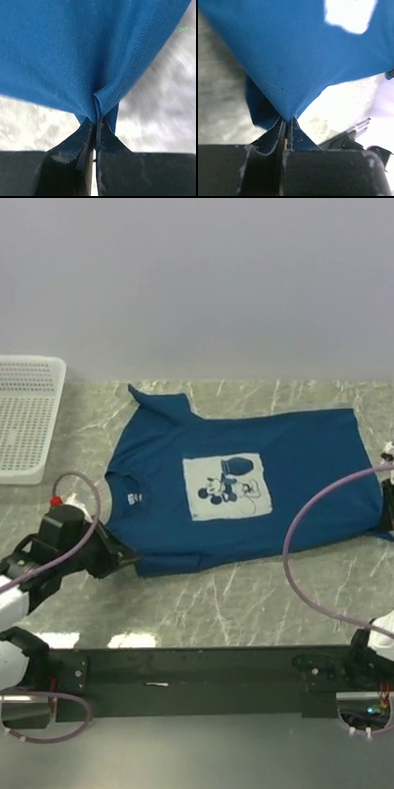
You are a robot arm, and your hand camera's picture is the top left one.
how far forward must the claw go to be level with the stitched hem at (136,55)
Around 38 millimetres to go.
